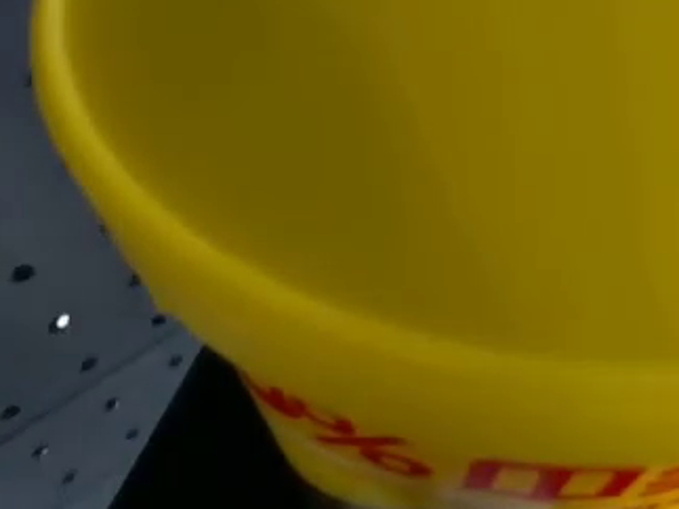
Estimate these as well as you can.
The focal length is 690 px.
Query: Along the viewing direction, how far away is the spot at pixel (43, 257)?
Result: 22.2 cm
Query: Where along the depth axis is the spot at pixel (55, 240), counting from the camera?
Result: 22.1 cm
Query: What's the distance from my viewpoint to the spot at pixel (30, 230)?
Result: 21.4 cm
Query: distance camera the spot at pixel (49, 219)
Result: 21.6 cm
